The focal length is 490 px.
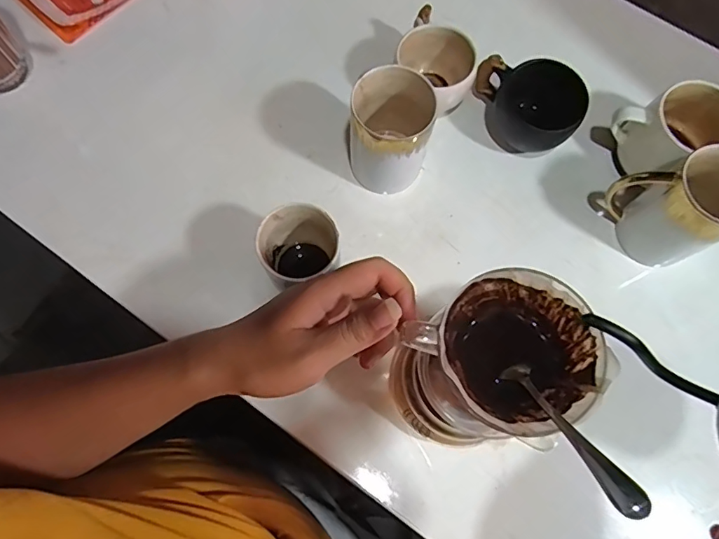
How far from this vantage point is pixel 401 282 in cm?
30.3

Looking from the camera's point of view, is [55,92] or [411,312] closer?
[411,312]

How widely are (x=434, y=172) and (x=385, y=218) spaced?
0.226 feet

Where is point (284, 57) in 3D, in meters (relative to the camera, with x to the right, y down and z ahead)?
(-0.080, -0.226, 0.526)

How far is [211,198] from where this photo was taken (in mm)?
484

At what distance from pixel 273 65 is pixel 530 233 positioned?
318 mm

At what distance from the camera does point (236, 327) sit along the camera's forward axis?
0.307m

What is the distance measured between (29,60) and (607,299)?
620 mm

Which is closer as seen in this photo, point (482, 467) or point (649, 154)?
point (482, 467)

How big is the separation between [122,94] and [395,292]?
0.379 metres

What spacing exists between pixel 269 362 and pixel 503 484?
25.1 cm

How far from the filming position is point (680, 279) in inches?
18.34

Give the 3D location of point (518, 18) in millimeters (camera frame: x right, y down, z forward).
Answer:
(183, -288, 567)

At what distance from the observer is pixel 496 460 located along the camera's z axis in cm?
41.6

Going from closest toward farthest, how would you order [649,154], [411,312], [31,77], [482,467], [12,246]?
1. [411,312]
2. [482,467]
3. [649,154]
4. [31,77]
5. [12,246]

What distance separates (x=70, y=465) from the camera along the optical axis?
1.037 feet

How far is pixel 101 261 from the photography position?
467 millimetres

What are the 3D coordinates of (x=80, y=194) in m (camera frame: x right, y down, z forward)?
(-0.275, -0.074, 0.488)

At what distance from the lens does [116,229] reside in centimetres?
47.4

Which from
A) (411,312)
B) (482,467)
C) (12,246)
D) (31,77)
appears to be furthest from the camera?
(12,246)

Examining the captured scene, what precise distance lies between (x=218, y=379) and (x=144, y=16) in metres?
0.451

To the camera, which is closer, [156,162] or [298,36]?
[156,162]

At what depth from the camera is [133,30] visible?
0.521 meters
